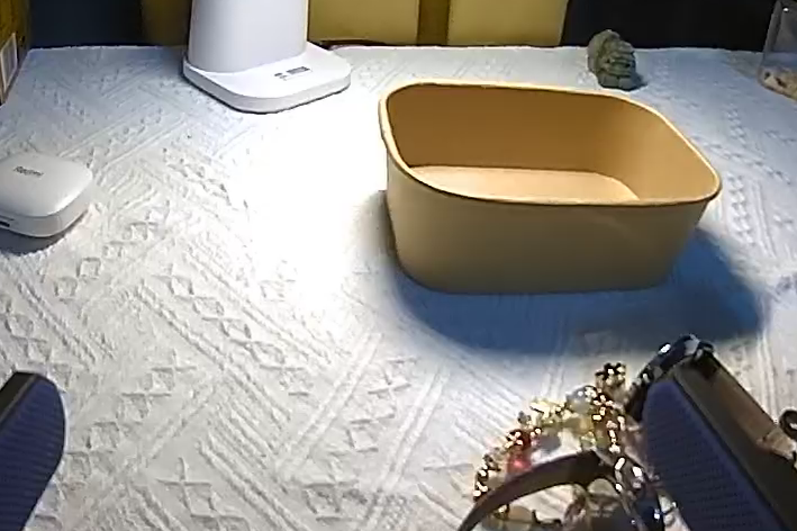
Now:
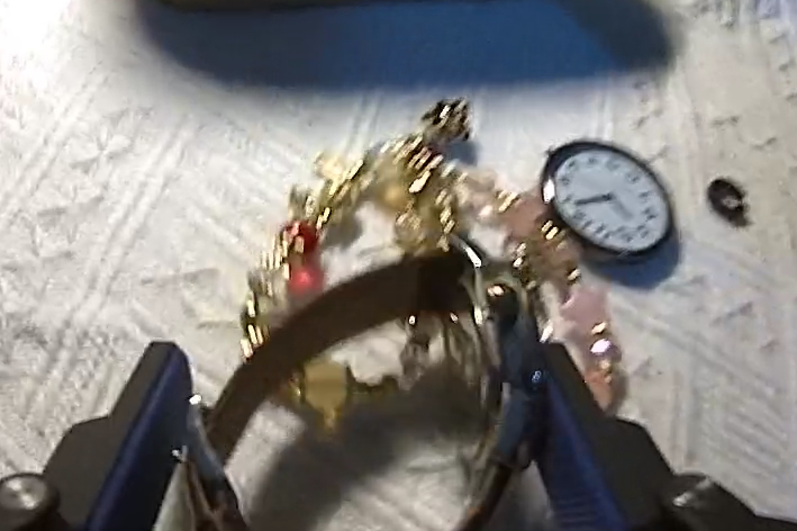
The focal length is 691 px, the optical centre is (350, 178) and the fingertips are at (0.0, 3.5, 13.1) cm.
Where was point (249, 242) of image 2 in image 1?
[490, 448]
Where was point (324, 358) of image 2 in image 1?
[519, 503]
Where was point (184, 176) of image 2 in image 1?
[446, 405]
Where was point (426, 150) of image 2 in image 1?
[602, 397]
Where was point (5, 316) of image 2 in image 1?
[336, 483]
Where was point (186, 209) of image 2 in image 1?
[449, 426]
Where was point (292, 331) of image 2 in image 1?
[508, 487]
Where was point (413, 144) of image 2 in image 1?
[593, 393]
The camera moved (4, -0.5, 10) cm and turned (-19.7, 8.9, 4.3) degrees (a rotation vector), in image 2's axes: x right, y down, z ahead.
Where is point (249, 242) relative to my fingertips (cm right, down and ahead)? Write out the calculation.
In image 1: (490, 448)
Lens distortion: too large to triangulate
Depth by eye ≈ 15.9 cm
Right of the camera = (x - centre x) × depth / focal length = (249 - 350) × 15.9 / 691 = -2.3 cm
Down from the camera = (y - centre y) × depth / focal length = (242 - 178) × 15.9 / 691 = 1.5 cm
From the fingertips = (right, down, depth) - fingertips = (-2.3, 1.5, 15.9) - (0.0, 3.5, 13.1) = (-2.3, -2.0, 2.8) cm
Between the fingers? no
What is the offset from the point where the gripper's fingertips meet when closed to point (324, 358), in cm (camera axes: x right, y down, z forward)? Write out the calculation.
In image 1: (519, 503)
Lens distortion: too large to triangulate
Depth by eye ≈ 13.6 cm
Right of the camera = (x - centre x) × depth / focal length = (324 - 350) × 13.6 / 691 = -0.5 cm
Down from the camera = (y - centre y) × depth / focal length = (358 - 178) × 13.6 / 691 = 3.5 cm
From the fingertips = (right, down, depth) - fingertips = (-0.5, 3.5, 13.6) - (0.0, 3.5, 13.1) = (-0.5, 0.0, 0.5) cm
Between the fingers? yes
